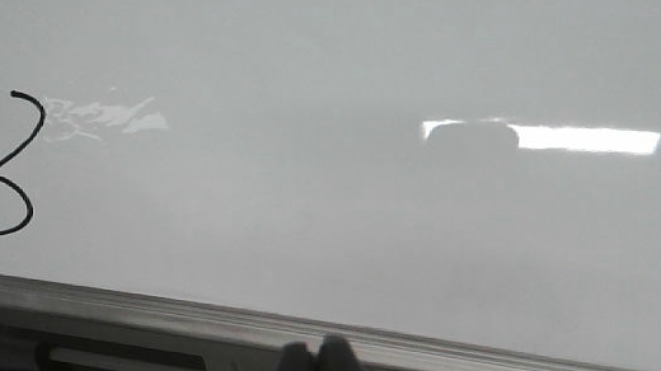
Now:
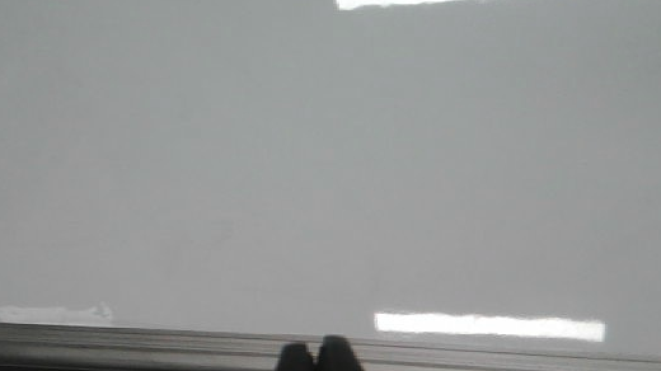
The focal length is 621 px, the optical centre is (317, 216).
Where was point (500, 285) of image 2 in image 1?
[582, 302]
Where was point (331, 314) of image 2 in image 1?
[409, 312]
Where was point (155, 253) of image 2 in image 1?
[238, 238]
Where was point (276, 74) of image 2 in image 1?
[361, 56]
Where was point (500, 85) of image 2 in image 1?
[615, 91]
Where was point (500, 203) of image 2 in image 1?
[595, 222]
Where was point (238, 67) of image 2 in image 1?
[319, 45]
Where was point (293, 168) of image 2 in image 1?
[376, 164]
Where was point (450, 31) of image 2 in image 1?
[566, 19]
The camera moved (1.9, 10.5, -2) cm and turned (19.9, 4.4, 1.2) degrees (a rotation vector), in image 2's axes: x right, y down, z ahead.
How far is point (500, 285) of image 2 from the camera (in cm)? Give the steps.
In image 1: (582, 302)
Lens distortion: small
With the camera's turn undone = (582, 302) rotated by (-19.9, -4.4, -1.2) degrees = (558, 530)
Disparity in y = 530 - 285 = 245 px
Pixels from centre = 530 - 216 = 314 px
Depth = (focal length * move down - pixels from centre * move ahead) / disparity = (621 * 10.5 - 314 * (-2)) / 245 = (6520.5 - (-628)) / 245 = 7148.5 / 245 = 29.2 cm
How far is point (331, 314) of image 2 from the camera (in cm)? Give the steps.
In image 1: (409, 312)
Lens distortion: small
With the camera's turn undone = (409, 312) rotated by (-19.9, -4.4, -1.2) degrees = (373, 552)
Disparity in y = 552 - 314 = 238 px
Pixels from centre = 552 - 216 = 336 px
Depth = (focal length * move down - pixels from centre * move ahead) / disparity = (621 * 10.5 - 336 * (-2)) / 238 = (6520.5 - (-672)) / 238 = 7192.5 / 238 = 30.2 cm
